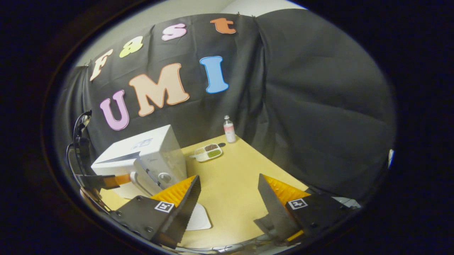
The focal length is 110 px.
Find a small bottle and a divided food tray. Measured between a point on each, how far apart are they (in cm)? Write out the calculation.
Small bottle: at (230, 129), depth ≈ 69.0 cm
Divided food tray: at (209, 152), depth ≈ 66.5 cm
Offset across the image ≈ 20.0 cm
Depth offset = 69.0 - 66.5 = 2.5 cm
Distance = sqrt(offset across the image^2 + depth offset^2) = sqrt(20.0^2 + 2.5^2) = 20.2 cm
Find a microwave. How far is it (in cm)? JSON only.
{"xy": [148, 152], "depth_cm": 28.9}
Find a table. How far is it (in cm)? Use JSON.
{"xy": [234, 177], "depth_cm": 45.6}
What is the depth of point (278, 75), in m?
0.670
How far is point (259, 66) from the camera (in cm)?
74.7
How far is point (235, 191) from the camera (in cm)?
38.3
